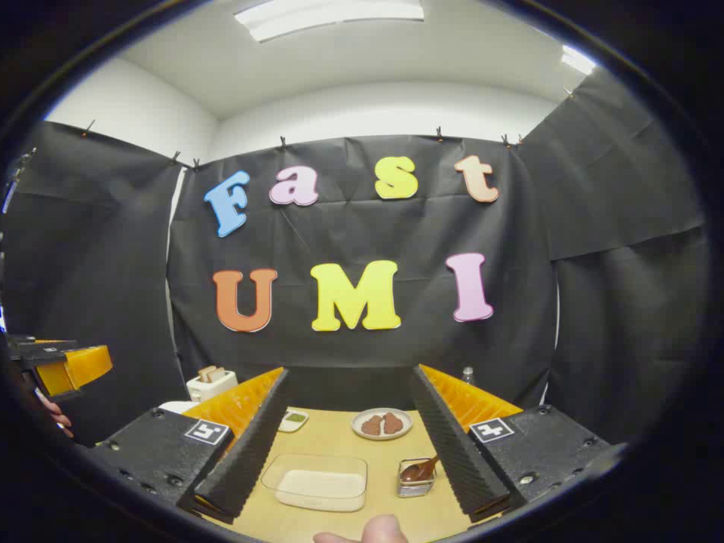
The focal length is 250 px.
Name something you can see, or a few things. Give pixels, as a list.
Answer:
- small metal chopstick holder (414,487)

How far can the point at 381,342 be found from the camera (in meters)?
0.935

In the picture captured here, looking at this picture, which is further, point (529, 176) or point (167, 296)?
point (529, 176)

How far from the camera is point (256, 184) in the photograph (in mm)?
1067

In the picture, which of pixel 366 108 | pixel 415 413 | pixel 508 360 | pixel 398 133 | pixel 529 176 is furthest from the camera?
pixel 366 108

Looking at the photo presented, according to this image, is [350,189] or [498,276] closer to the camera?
[498,276]

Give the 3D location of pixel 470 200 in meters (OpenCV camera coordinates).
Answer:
(0.540, -0.394, 1.073)

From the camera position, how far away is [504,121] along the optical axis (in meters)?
1.370

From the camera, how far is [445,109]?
1425 mm

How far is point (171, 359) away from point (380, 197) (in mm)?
1294

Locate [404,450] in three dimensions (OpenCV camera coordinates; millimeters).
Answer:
(133, 578, 507)

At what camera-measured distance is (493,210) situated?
1.051 meters

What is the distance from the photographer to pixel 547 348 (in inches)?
33.34

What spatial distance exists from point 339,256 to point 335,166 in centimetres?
53.5

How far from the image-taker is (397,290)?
99.3 centimetres

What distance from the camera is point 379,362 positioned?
0.913 m

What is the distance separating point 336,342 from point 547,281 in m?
1.047

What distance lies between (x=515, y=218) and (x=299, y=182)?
43.26 inches
